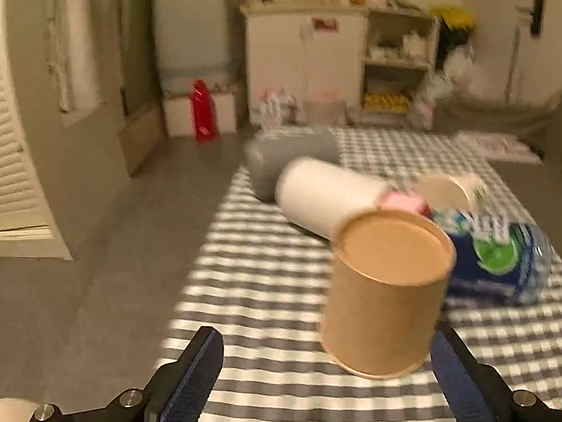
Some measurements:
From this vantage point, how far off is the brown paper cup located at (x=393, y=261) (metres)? About 0.187 metres
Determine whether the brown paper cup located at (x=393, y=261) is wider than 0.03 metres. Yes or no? Yes
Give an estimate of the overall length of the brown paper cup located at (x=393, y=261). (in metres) About 0.114 metres
